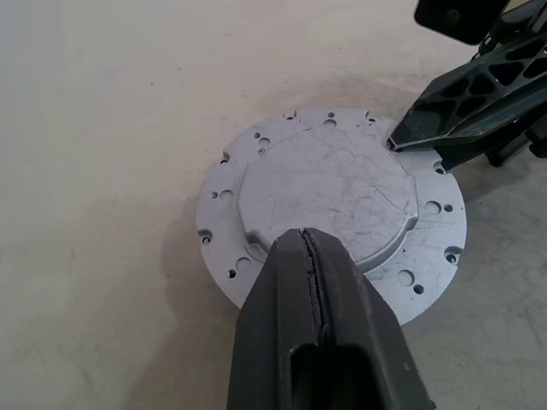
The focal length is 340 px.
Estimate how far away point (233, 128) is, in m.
0.202
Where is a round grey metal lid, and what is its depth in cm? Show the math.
Pixel: (318, 168)
Edges: (200, 197), (465, 225)
Span in pixels = sqrt((465 - 200)^2 + (225 - 197)^2) = 266 px
Real span: about 9.3 cm
Distance from the camera = focal length * real span / span in pixels = 340 * 9.3 / 266 = 11.9 cm
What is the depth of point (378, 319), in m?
0.061
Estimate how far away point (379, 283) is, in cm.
10.3
